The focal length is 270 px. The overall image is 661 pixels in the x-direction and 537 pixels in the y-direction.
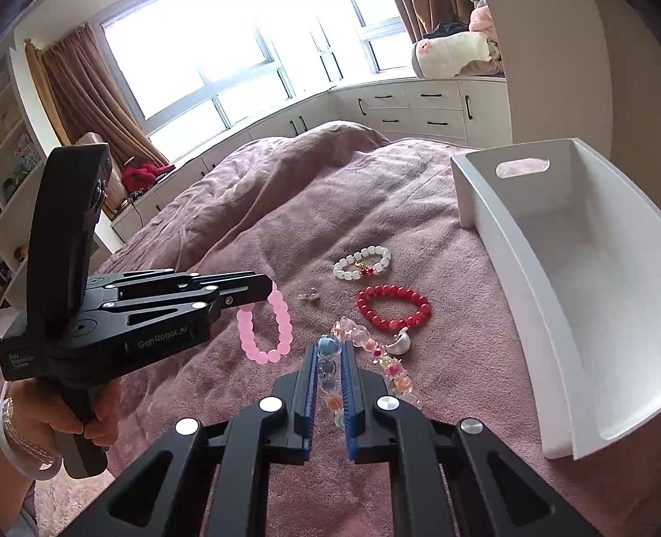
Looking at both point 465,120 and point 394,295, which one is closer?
point 394,295

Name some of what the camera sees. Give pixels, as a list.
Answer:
- multicoloured bead bracelet (378, 356)

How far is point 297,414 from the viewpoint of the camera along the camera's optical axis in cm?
7.2

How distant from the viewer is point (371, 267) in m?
0.33

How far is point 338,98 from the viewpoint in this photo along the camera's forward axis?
172.3 centimetres

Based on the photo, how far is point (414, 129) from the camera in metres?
1.43

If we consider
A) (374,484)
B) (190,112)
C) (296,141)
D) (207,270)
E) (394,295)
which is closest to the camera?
(374,484)

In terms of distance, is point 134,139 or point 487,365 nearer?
point 487,365

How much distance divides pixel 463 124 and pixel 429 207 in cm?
117.7

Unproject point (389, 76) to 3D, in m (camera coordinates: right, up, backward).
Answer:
(0.379, 1.252, -1.413)

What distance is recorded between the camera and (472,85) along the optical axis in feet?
3.07

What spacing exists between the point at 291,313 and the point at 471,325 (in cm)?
20.2

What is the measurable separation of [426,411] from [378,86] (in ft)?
5.70

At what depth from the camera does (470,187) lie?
0.847 feet

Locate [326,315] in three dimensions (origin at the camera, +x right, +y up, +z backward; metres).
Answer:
(-0.005, -0.053, -0.301)

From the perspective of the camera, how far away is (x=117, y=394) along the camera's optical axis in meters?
0.12

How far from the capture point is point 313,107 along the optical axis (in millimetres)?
1743

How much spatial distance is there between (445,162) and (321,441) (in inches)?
18.32
